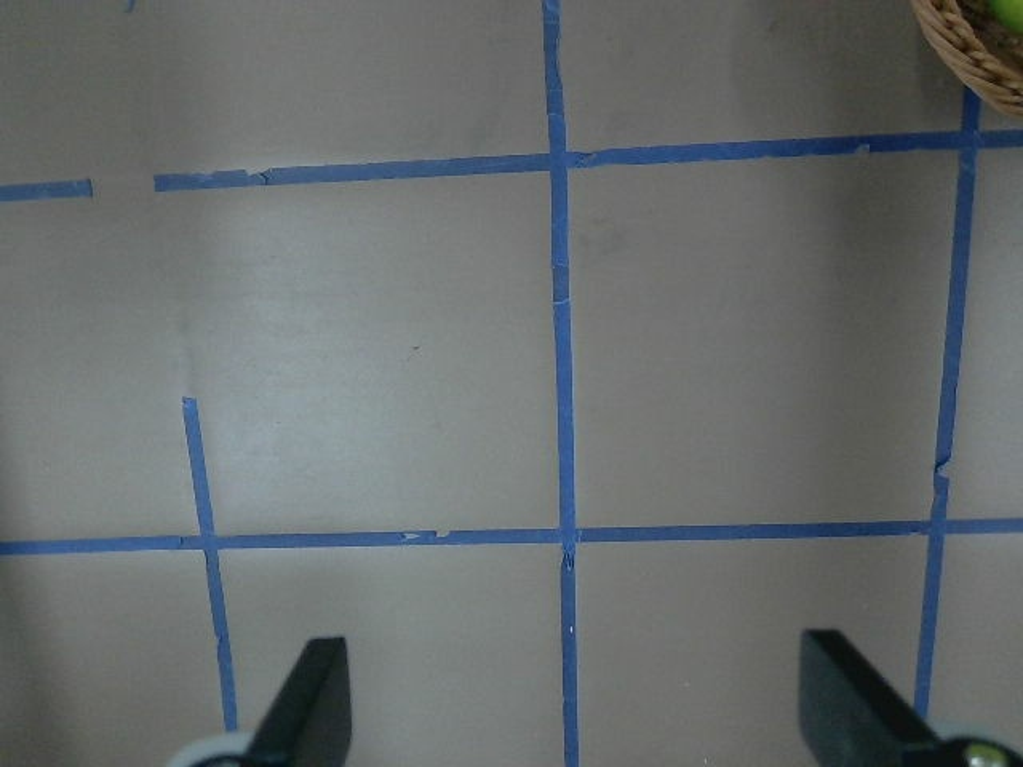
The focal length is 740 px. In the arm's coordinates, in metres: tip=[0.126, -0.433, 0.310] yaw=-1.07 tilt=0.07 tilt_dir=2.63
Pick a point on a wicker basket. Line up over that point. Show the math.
Wicker basket: at (979, 48)
Spot straight below the gripper: (564, 400)
Gap right in the picture ≈ 0.198 m
Gap up in the picture ≈ 0.183 m
Picture right, in the arm's axes = (cos(yaw), sin(yaw)) = (cos(-1.07), sin(-1.07)) = (0.480, -0.877)
Picture up, in the arm's axes = (-sin(yaw), cos(yaw)) = (0.877, 0.480)
Move = gap right × picture right + gap up × picture up = 0.198 × (0.480, -0.877) + 0.183 × (0.877, 0.480) = (0.256, -0.086) m
Goal = tip + move = (0.126, -0.433) + (0.256, -0.086) = (0.382, -0.519) m
Distance to move = √(0.256² + (-0.086)²) = 0.270 m
Lined up to begin with (within 0.02 m)? 0.270 ≥ 0.02, so no
